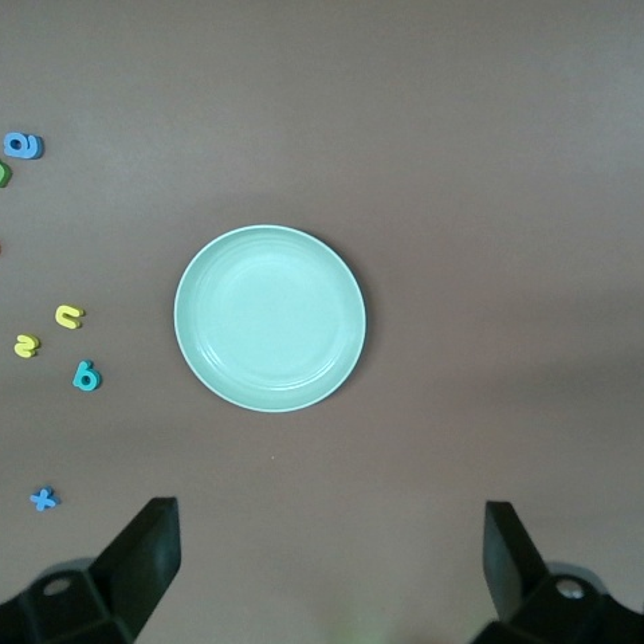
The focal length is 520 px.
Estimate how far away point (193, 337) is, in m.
0.553
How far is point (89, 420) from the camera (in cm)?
59.3
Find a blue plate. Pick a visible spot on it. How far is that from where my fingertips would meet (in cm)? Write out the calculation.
Where the fingertips would meet: pixel (336, 513), depth ≈ 16.4 cm
Blue plate: pixel (267, 305), depth ≈ 55.4 cm
Ahead = object depth − fingertip depth = 55.4 − 16.4 = 39.0 cm
Right of the fingertips ≈ -9.9 cm
Down from the fingertips ≈ -8.0 cm
Total distance = √(ahead² + right² + down²) = √(39.0² + (-9.9)² + (-8.0)²) = 41.0 cm
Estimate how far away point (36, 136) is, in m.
0.521
